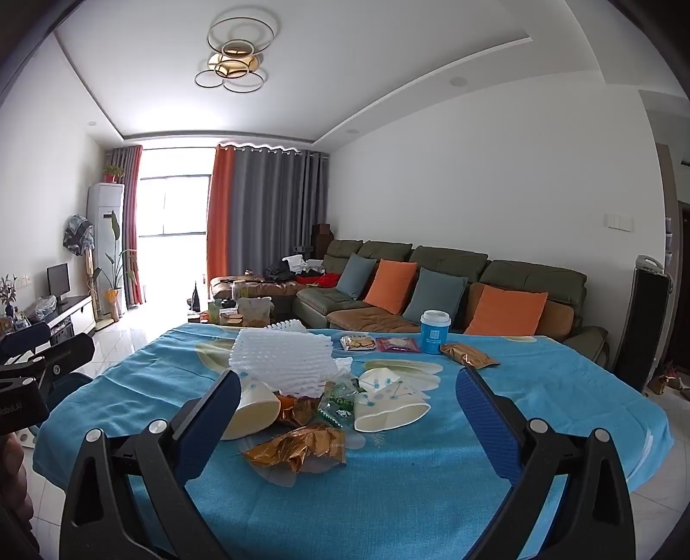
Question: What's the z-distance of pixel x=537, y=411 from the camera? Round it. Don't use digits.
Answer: twenty-eight centimetres

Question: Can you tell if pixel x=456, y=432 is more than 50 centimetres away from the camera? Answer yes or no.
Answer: no

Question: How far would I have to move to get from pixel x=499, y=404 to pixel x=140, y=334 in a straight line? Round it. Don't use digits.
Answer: three hundred eighteen centimetres

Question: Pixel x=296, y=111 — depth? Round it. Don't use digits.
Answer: two hundred fifty-eight centimetres

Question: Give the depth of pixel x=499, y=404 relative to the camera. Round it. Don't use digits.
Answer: eight centimetres

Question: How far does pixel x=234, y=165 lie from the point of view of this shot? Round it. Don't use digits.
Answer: three hundred forty-three centimetres

